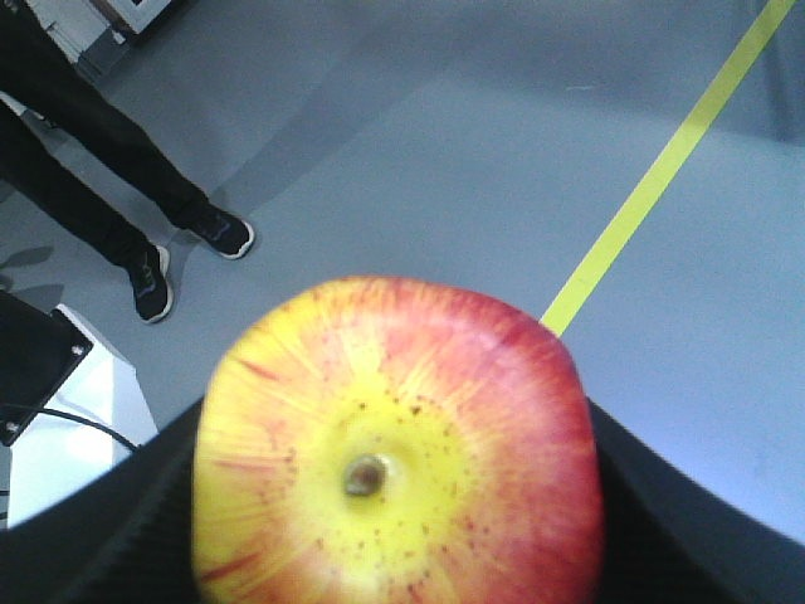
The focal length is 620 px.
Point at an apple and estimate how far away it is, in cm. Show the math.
Position in the image: (395, 449)
Opposite edges: (198, 440), (593, 440)
Size in pixels = 593 - 198 = 395 px
Physical size ≈ 5.8 cm
Depth = focal length * physical size / size in pixels = 620 * 5.8 / 395 = 9.1 cm
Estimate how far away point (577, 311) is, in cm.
119.5
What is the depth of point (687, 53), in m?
1.45
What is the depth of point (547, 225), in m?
1.34
